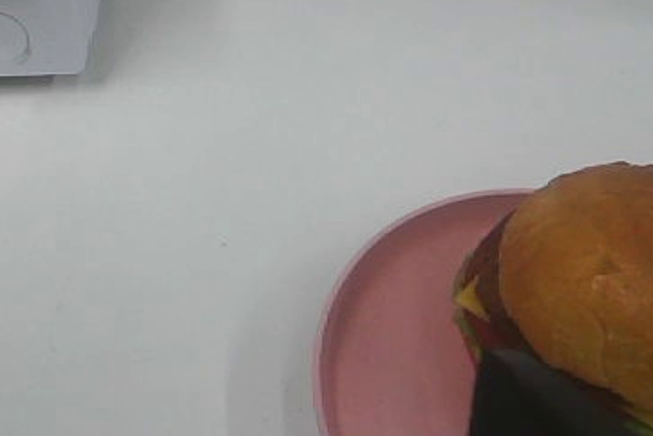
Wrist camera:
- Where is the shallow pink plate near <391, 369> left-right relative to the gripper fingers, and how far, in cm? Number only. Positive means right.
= 8.6
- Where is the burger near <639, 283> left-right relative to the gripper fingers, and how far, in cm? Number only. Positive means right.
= 15.1
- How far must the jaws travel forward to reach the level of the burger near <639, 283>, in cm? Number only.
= 17.0
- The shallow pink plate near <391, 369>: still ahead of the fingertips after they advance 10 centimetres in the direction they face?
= Yep.
